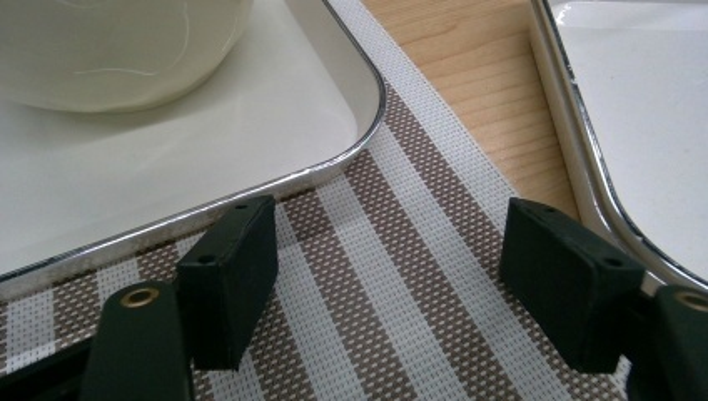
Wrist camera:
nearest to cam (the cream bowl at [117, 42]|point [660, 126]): the cream bowl at [117, 42]
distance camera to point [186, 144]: 12.5 centimeters
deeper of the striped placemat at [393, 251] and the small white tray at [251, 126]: the small white tray
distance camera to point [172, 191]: 11.6 centimeters
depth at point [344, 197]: 11.7 centimeters
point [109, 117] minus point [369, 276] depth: 2.8 centimeters
